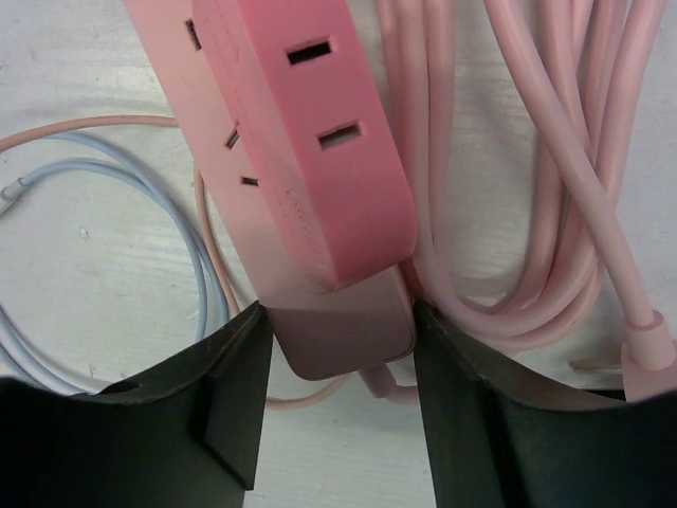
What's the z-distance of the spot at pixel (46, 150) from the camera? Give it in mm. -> Roughly 158 mm.
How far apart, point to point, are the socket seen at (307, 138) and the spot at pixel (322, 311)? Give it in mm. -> Straight line: 62 mm.
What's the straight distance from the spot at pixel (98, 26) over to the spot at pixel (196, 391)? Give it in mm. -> roughly 137 mm
